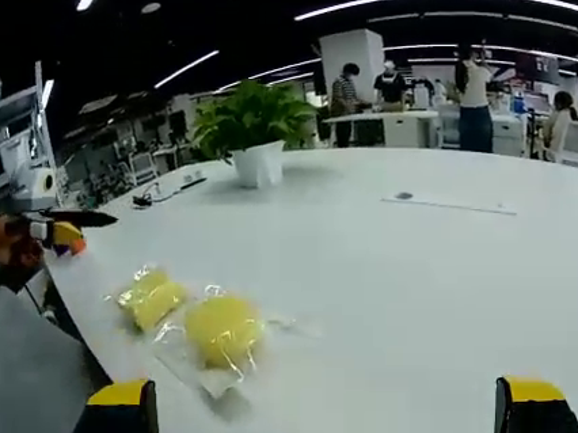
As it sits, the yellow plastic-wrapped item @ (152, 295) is 4.2 cm tall.
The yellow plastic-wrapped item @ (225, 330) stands 3.9 cm high.
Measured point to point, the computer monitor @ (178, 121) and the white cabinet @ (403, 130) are 444.1 cm apart.
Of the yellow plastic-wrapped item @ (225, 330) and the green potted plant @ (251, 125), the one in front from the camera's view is the yellow plastic-wrapped item.
